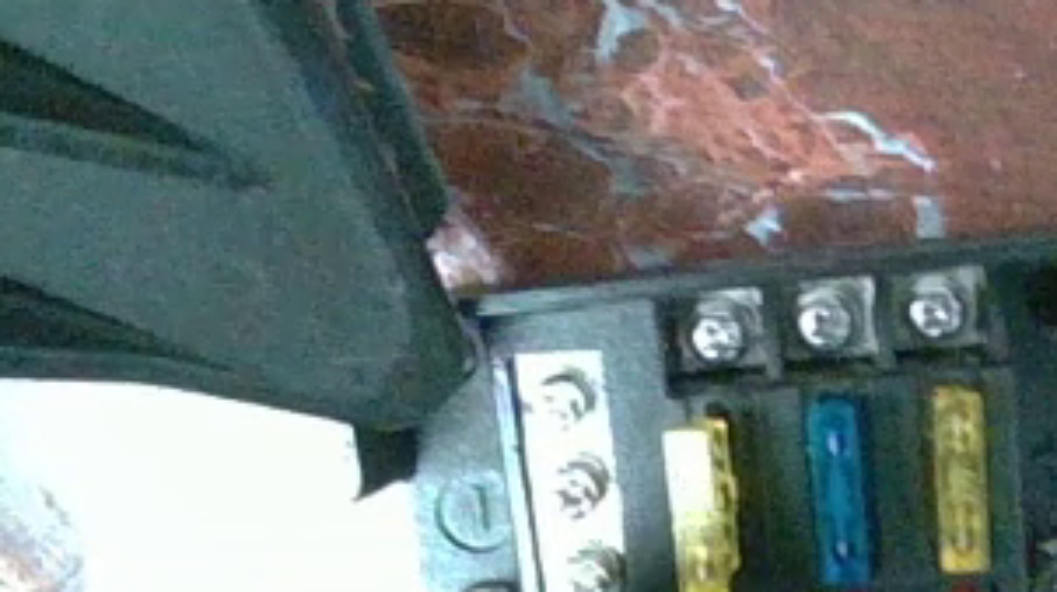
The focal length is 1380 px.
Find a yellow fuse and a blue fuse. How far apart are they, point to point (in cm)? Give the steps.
Yellow fuse: pixel (701, 481), depth ≈ 14.8 cm
Blue fuse: pixel (834, 418), depth ≈ 14.9 cm
Difference in the image plane ≈ 1.6 cm
Depth difference = 14.9 − 14.8 = 0.1 cm
Distance = √(difference in the image plane² + depth difference²) = √(1.6² + 0.1²) = 1.6 cm
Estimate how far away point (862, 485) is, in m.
0.15
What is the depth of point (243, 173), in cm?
11.5
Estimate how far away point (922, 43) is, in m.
0.17
